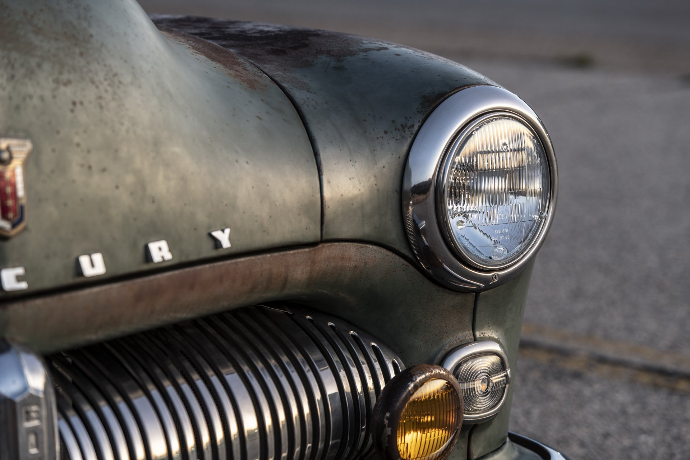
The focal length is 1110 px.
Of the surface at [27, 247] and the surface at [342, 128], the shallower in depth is the surface at [27, 247].
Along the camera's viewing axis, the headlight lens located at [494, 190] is 1.226 m out.
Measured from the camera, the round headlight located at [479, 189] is 1.220 m away.
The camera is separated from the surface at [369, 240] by 1.198 m.
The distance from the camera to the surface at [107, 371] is 1.113 m.
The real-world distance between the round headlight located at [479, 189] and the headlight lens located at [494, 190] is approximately 0.018 m.
